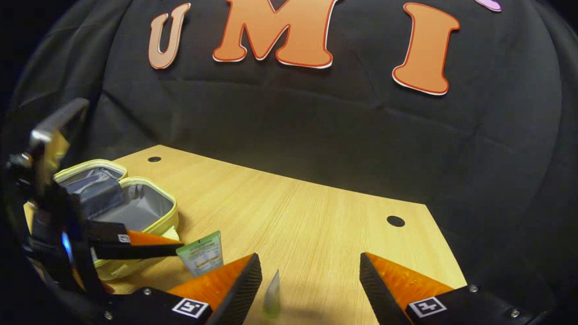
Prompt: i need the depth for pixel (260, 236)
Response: around 40.5 cm

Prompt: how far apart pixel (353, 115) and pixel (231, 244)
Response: around 44.8 cm

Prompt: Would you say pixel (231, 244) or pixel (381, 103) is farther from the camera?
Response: pixel (381, 103)

